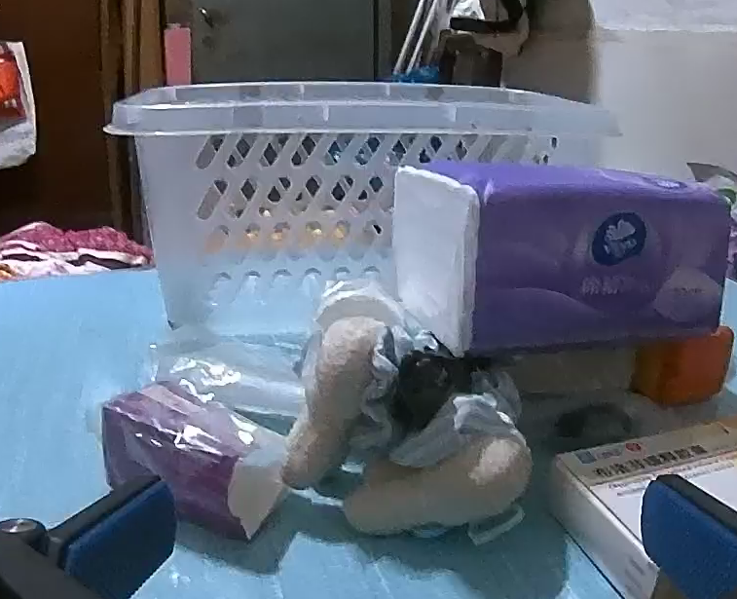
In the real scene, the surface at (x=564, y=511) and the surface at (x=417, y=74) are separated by 1807 millimetres, point to point.
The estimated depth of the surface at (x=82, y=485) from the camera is 260 millimetres.
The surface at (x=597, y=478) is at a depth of 235 millimetres.
